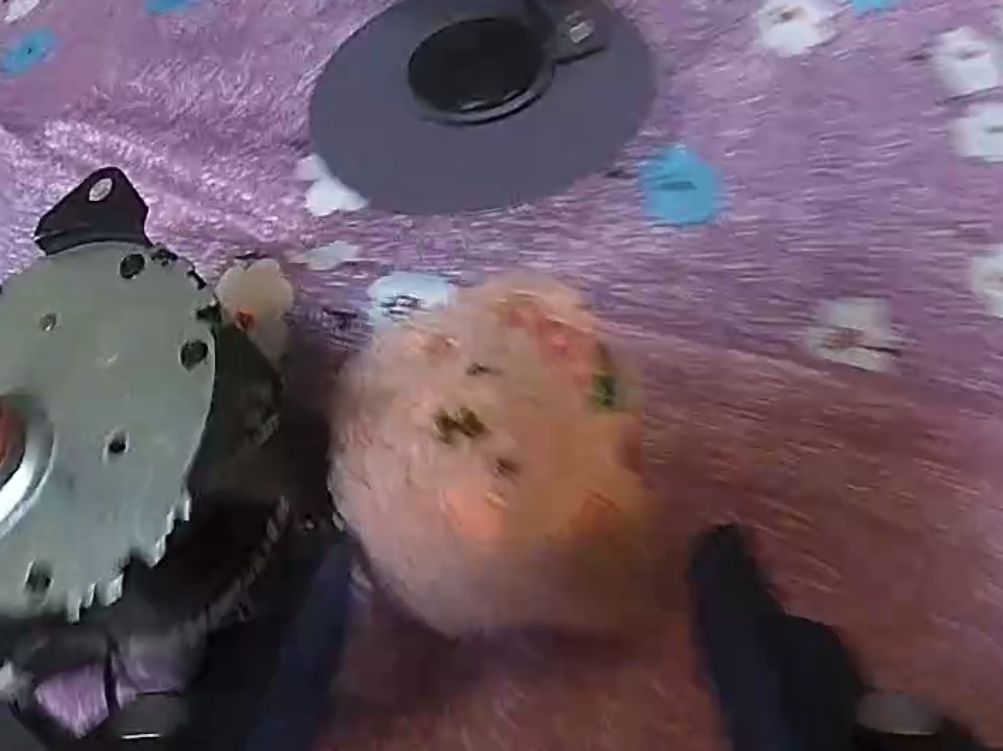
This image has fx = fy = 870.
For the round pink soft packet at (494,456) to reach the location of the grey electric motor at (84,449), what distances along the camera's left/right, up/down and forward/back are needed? 0.055 m to the left; 0.001 m up; 0.008 m back
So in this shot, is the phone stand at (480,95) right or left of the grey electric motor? right
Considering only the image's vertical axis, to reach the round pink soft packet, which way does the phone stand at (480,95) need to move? down
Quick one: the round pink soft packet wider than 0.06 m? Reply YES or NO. NO
